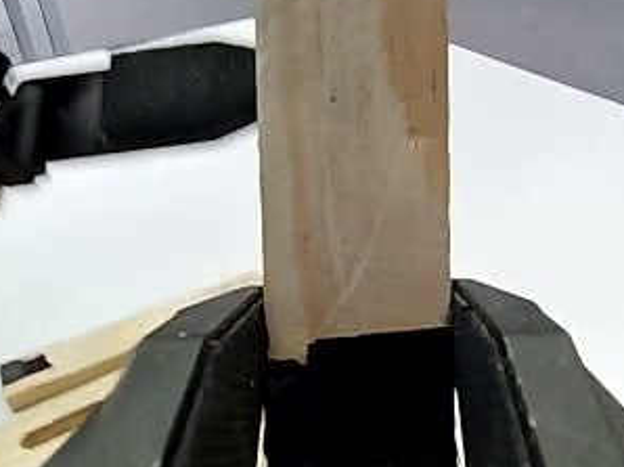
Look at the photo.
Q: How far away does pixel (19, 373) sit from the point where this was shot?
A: 0.282 m
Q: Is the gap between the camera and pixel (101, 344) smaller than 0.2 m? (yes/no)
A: No
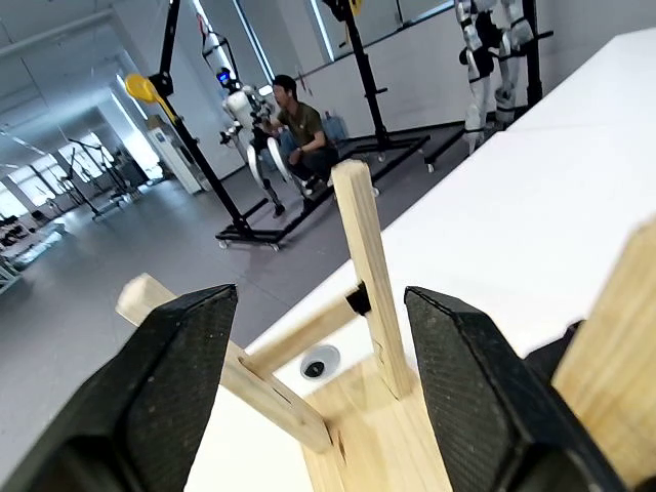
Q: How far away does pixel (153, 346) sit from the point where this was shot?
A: 0.063 m
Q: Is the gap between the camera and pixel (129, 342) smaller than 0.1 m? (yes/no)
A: Yes
